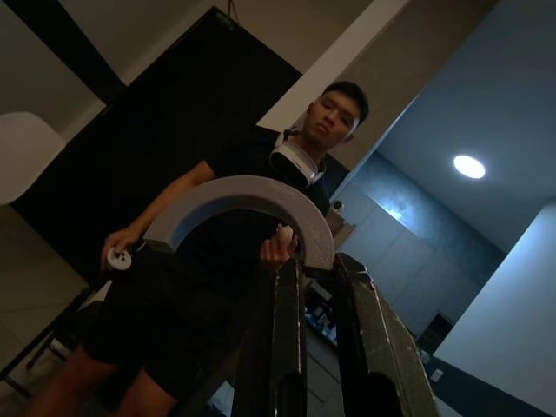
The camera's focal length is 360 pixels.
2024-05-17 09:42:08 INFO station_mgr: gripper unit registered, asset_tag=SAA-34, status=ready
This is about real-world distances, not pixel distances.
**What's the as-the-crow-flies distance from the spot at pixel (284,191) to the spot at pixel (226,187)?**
0.8 inches.

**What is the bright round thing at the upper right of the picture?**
A ceiling light

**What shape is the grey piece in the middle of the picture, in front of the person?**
It is a curved arch, like a half ring.

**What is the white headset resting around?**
The person's neck

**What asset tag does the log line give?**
SAA-34

